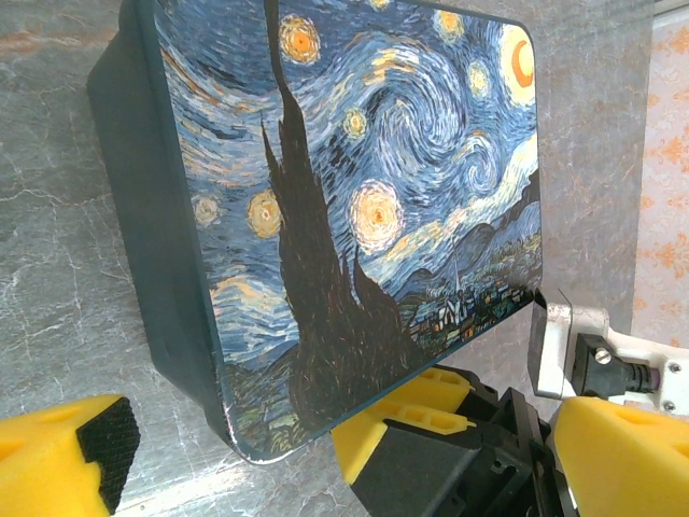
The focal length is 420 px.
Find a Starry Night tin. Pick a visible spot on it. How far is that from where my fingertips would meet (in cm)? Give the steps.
Where the fingertips would meet: pixel (344, 416), depth ~ 9.4 cm
Starry Night tin: pixel (377, 194), depth ~ 13.4 cm
Ahead = object depth - fingertip depth = 13.4 - 9.4 = 4.0 cm
Right of the fingertips ~ 1.1 cm
Down from the fingertips ~ -5.5 cm
Distance = sqrt(ahead**2 + right**2 + down**2) = sqrt(4.0**2 + 1.1**2 + (-5.5)**2) = 6.9 cm
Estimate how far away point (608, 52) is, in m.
0.444
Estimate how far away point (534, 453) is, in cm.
17.5
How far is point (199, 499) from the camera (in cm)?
18.2
